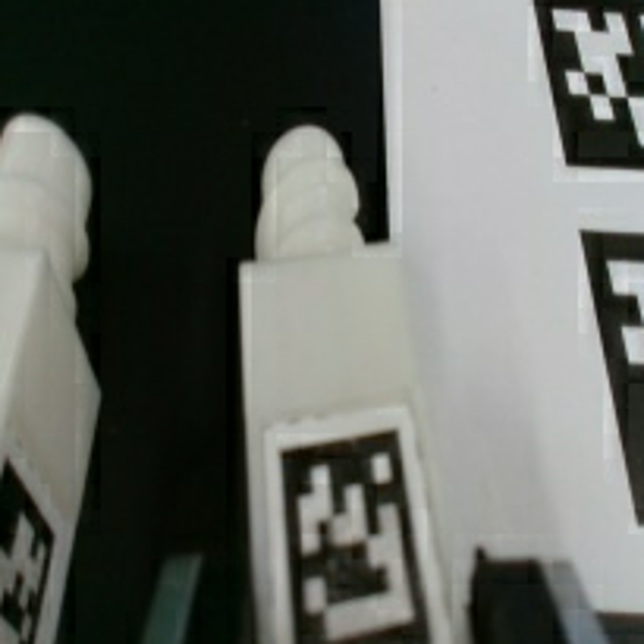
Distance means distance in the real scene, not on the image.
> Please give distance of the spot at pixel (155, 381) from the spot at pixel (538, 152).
4.4 in
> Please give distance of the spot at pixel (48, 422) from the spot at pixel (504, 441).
3.7 in
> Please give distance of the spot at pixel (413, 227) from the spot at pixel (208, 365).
2.3 in
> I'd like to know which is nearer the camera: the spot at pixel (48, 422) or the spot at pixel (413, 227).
the spot at pixel (48, 422)
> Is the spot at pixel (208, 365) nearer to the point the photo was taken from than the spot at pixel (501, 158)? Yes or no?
yes
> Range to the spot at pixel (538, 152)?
5.7 in
